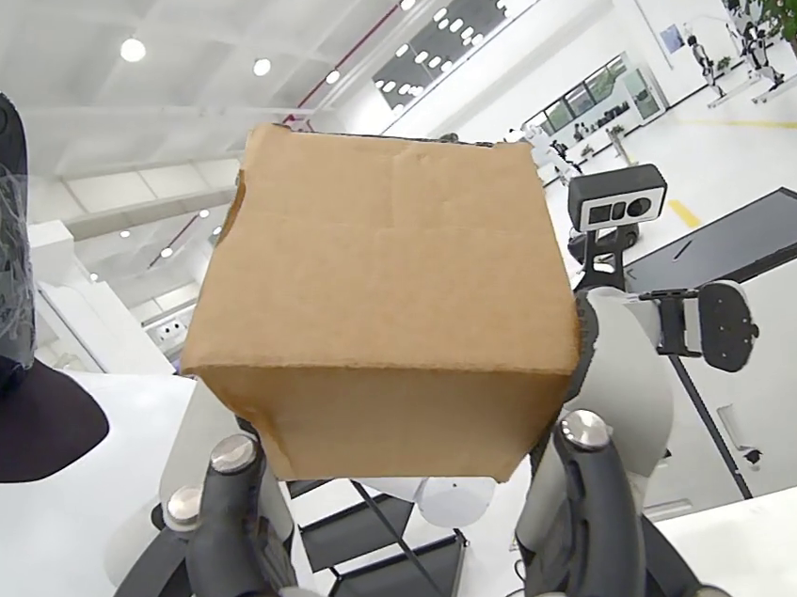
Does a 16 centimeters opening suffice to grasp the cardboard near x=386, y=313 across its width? yes
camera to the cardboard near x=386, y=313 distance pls 3.7 inches from the camera.
